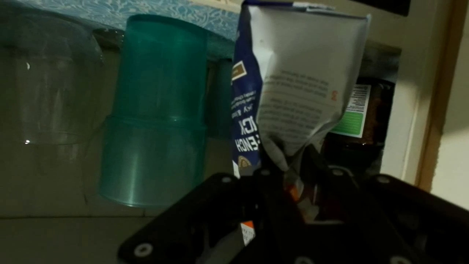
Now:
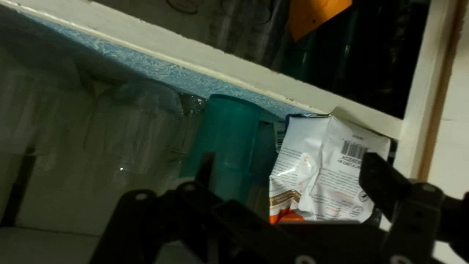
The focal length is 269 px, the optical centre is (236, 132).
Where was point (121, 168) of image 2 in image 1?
[27, 141]
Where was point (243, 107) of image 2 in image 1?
[169, 31]
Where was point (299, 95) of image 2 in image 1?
out of view
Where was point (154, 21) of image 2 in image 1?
out of view
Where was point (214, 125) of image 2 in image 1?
[132, 64]
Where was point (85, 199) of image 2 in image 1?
[34, 178]
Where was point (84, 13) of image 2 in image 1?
out of view
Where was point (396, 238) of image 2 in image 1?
on the gripper
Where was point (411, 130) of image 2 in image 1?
[419, 30]
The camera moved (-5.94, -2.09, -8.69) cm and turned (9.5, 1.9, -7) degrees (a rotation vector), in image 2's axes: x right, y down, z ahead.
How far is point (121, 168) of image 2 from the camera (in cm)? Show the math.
Same point in image 1: (27, 141)
Lens distortion: small
Without the rotation = (27, 141) rotated by (-9.5, -1.9, 7) degrees = (7, 160)
Parallax in x = 7 − 121 = -114 px
Pixels from centre = 7 − 236 = -229 px
Depth = (focal length × move right − pixels from centre × move ahead) / parallax = (269 × (-5.94) − (-229) × (-8.69)) / (-114) = (-1597.86 − 1990.01) / (-114) = -3587.87 / (-114) = 31.5 cm
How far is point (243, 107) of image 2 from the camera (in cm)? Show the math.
Same point in image 1: (169, 31)
Lens distortion: small
Without the rotation = (169, 31) rotated by (-9.5, -1.9, 7) degrees = (173, 71)
Parallax in x = 173 − 243 = -70 px
Pixels from centre = 173 − 236 = -63 px
Depth = (focal length × move right − pixels from centre × move ahead) / parallax = (269 × (-5.94) − (-63) × (-8.69)) / (-70) = (-1597.86 − 547.47) / (-70) = -2145.33 / (-70) = 30.6 cm
